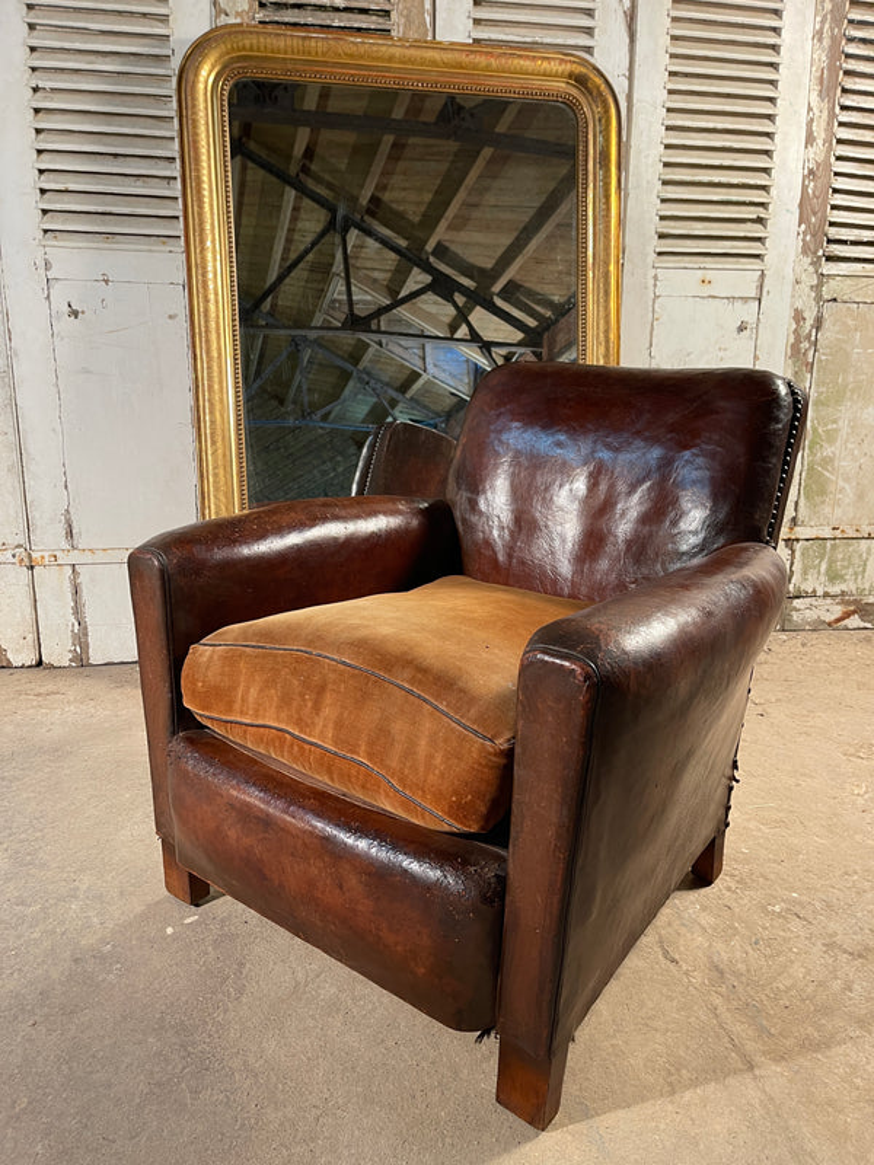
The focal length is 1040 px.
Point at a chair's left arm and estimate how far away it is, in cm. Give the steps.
Pixel: (616, 788)
Endpoints: (503, 1098), (726, 548)
Size in the image = √((726 - 503)² + (1098 - 548)²) = 593 px
Actual size ≈ 71.6 cm
Depth = focal length · actual size / size in the image = 1040 · 71.6 / 593 = 125.6 cm
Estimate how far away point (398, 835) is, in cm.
134.6
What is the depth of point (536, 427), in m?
1.899
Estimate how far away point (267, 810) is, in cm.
145.7
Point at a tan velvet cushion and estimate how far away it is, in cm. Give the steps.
Pixel: (383, 693)
Endpoints: (182, 690), (514, 696)
Size in the image = √((514 - 182)² + (696 - 690)²) = 332 px
Actual size ≈ 44.8 cm
Depth = focal length · actual size / size in the image = 1040 · 44.8 / 332 = 140.3 cm
